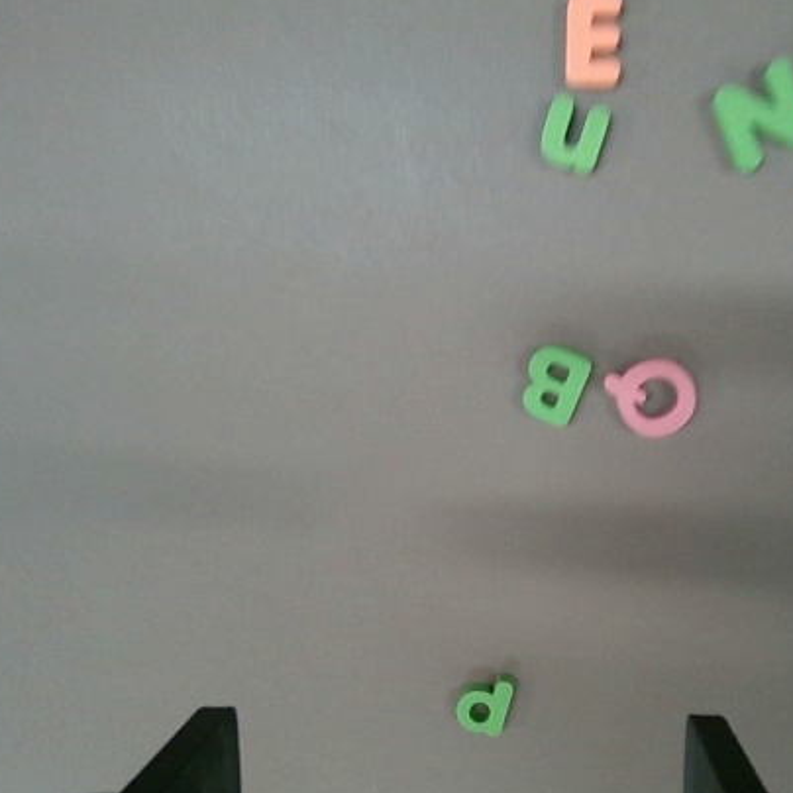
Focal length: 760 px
The left/right gap between the gripper fingers and the pink letter at <629, 391> measures 59 mm to the right.
The left/right gap between the gripper fingers and the orange letter at <593, 67> measures 41 mm to the right.
The left/right gap between the gripper fingers and the small green letter at <558, 371> measures 30 mm to the right.
The small green letter at <558, 371> lies ahead of the gripper tips, along the gripper axis, by 169 mm.
